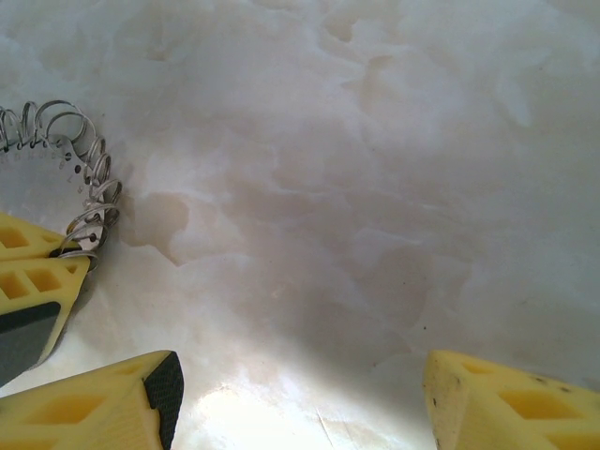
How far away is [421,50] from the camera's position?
12.9cm

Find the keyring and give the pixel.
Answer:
(80, 169)

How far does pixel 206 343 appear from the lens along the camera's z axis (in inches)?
5.61

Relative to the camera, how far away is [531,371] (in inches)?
4.21

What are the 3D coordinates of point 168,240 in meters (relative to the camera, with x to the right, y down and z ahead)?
(-0.055, 0.005, 0.155)

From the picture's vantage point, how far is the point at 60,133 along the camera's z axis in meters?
0.184

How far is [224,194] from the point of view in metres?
0.148

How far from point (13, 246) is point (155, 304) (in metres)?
0.056

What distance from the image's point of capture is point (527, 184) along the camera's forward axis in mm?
113

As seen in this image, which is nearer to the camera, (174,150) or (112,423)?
(112,423)

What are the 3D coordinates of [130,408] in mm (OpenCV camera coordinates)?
(-32, 33, 68)

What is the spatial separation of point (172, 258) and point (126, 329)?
0.122 ft

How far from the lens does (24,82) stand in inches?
7.82

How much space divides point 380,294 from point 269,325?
0.042 meters

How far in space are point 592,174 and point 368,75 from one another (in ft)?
0.256

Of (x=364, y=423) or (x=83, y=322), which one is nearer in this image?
(x=364, y=423)

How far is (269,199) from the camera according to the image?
142 mm

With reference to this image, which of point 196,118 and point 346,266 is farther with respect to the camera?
point 196,118
